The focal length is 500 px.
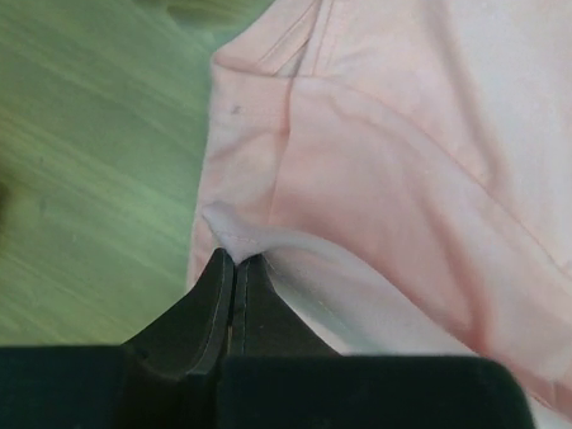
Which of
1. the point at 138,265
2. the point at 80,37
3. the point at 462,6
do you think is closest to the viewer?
the point at 462,6

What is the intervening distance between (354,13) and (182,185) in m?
0.125

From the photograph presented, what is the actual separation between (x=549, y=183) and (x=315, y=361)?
25.2 cm

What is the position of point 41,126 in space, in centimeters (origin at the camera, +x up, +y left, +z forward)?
(4.9, 13.7, 26.9)

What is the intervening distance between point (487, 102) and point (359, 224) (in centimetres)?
8.6

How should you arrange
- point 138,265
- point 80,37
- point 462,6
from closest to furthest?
1. point 462,6
2. point 80,37
3. point 138,265

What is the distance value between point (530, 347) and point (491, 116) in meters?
0.120

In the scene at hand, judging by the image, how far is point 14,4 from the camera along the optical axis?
256mm

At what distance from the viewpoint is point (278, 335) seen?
0.278ft

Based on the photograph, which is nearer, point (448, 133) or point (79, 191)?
point (448, 133)

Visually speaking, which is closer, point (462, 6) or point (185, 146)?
point (462, 6)

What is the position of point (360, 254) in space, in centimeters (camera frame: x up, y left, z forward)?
(-2.1, -3.9, 26.1)

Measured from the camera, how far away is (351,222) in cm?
25.9

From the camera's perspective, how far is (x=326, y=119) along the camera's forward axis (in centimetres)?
25.2

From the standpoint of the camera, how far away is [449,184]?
0.254m

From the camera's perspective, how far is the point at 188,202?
0.270m

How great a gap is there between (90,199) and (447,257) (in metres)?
0.196

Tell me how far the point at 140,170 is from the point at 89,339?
110 millimetres

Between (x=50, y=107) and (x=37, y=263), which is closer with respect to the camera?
(x=50, y=107)

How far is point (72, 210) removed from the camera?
0.913 ft

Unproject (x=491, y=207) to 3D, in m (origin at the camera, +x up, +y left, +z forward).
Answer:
(0.004, -0.103, 0.254)

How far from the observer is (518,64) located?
0.239 meters

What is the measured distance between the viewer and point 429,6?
237mm
